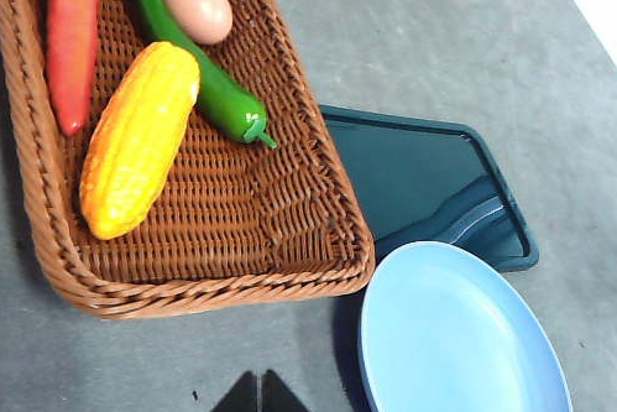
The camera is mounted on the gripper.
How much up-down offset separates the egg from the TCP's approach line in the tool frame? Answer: 9.4 centimetres up
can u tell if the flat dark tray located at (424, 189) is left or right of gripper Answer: right
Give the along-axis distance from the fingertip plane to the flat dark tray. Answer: 39.4 centimetres
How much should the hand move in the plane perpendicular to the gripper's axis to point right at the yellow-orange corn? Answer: 6.8 centimetres to the left, then 2.1 centimetres up
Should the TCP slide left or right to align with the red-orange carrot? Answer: left
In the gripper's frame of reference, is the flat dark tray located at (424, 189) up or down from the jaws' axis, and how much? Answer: 5.6 centimetres down
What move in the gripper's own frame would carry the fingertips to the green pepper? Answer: 4.0 centimetres to the left, then 5.1 centimetres up, then 29.6 centimetres forward
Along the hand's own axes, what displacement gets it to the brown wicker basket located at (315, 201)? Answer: 3.5 centimetres to the right, then 2.6 centimetres down, then 24.7 centimetres forward
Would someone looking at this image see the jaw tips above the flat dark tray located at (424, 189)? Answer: no
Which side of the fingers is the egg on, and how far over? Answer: 4.5 centimetres to the left
